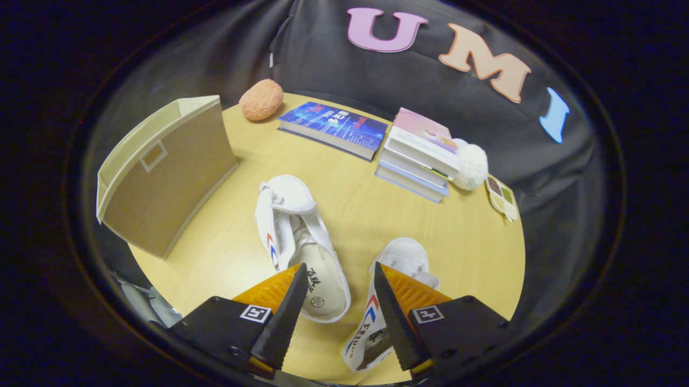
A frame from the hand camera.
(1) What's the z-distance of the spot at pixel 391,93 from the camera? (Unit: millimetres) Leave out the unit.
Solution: 527
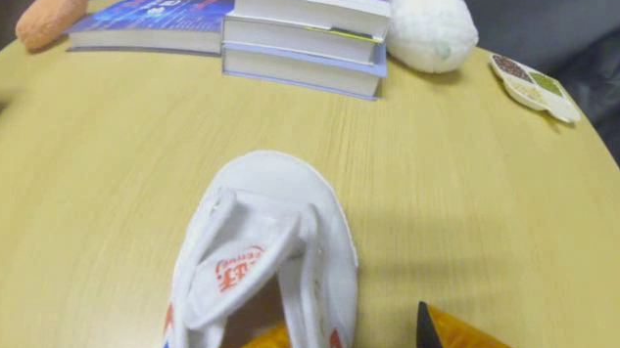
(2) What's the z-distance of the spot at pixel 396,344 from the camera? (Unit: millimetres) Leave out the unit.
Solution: 145
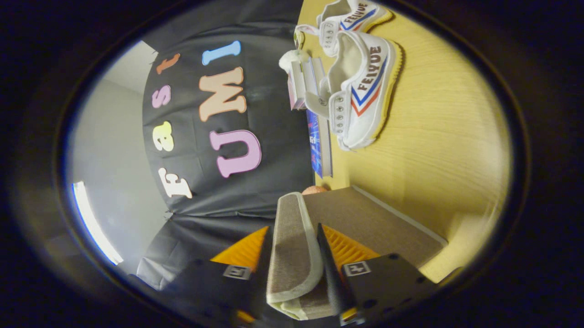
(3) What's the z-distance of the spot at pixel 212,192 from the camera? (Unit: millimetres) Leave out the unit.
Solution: 878
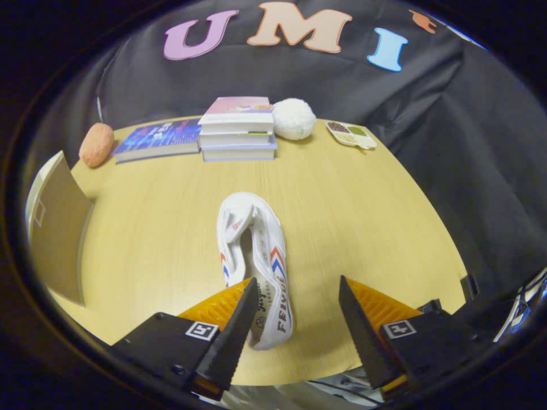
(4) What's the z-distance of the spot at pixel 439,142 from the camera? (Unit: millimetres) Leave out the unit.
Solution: 550
